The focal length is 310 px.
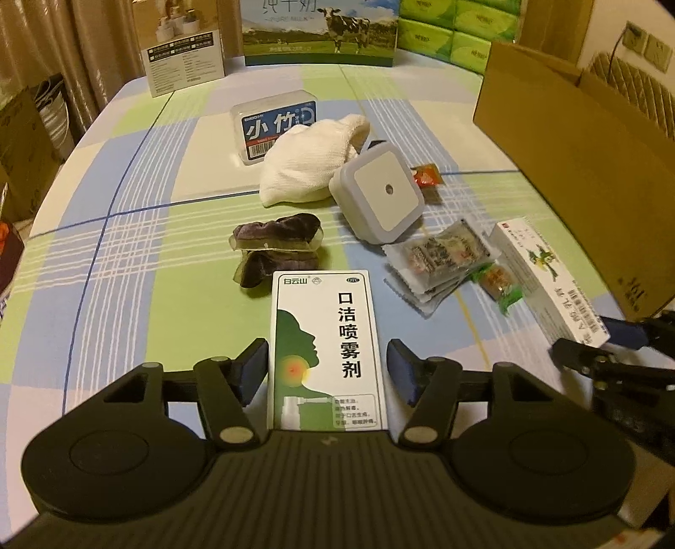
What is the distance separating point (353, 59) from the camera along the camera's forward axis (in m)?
0.479

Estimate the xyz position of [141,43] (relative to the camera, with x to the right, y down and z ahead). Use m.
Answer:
(-0.294, -0.353, 0.332)

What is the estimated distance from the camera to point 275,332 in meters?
0.142

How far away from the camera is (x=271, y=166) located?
0.263 m

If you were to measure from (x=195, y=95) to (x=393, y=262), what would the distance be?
0.422 m

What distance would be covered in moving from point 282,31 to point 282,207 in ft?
1.306

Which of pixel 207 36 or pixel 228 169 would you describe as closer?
pixel 228 169

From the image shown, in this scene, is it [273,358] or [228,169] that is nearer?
[273,358]

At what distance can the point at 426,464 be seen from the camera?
52 mm

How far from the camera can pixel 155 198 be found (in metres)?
0.270

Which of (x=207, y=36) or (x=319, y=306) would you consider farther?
(x=207, y=36)

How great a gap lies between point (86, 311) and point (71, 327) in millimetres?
20

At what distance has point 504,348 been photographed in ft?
0.618

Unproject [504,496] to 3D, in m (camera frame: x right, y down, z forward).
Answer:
(0.031, 0.040, 0.038)

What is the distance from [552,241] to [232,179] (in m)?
0.318

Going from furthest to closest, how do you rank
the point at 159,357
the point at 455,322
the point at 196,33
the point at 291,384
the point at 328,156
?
the point at 196,33 → the point at 328,156 → the point at 455,322 → the point at 159,357 → the point at 291,384

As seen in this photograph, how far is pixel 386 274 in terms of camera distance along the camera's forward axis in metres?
0.224

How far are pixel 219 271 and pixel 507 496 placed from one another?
22.0 cm

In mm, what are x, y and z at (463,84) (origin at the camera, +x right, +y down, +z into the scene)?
(245, -339, 471)

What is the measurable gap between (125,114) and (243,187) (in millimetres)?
328

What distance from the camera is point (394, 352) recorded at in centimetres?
13.4

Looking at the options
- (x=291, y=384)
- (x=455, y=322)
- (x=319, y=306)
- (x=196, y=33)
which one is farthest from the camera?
(x=196, y=33)

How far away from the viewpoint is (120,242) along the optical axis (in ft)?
0.780
